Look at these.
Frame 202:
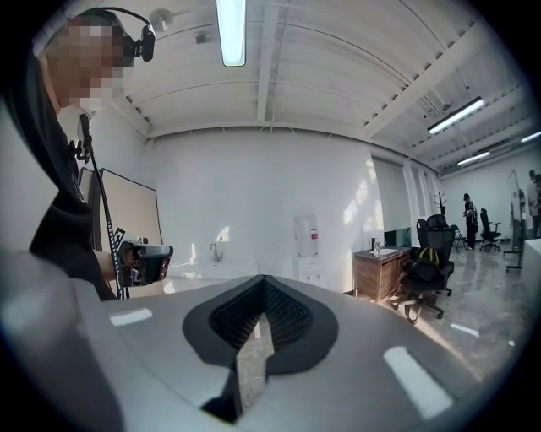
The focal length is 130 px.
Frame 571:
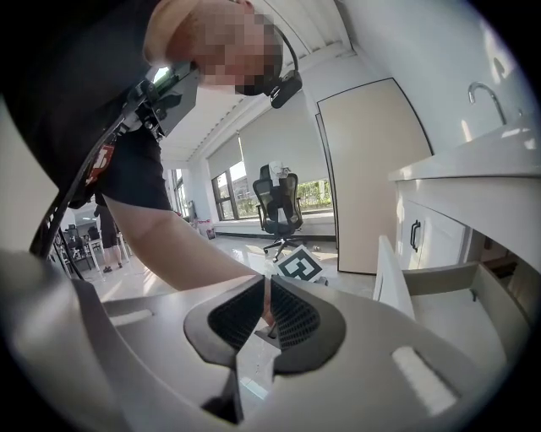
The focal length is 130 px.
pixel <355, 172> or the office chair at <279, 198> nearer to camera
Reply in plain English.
Pixel <355, 172> is closer to the camera.
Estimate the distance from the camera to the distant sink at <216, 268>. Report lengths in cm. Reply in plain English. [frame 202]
Estimated at 137 centimeters.
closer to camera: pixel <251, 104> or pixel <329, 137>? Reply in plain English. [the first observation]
Pretty sure it's pixel <251, 104>.
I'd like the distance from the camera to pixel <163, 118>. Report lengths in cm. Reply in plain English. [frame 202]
145 centimeters or so.
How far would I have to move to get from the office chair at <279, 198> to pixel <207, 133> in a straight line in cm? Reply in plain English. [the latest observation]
Approximately 305 centimeters.
